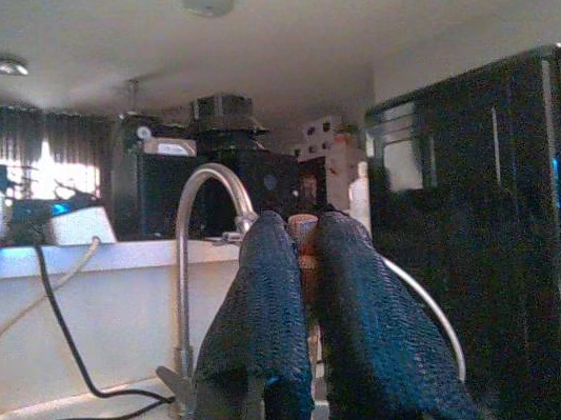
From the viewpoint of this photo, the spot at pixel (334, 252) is 8.1 cm away.
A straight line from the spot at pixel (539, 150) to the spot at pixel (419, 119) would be 17.2 cm long.
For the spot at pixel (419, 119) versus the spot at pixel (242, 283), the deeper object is the spot at pixel (419, 119).
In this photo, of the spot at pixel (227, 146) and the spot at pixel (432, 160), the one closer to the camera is the spot at pixel (432, 160).
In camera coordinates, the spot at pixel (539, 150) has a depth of 49.9 cm.
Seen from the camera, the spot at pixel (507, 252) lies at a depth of 53.1 cm.
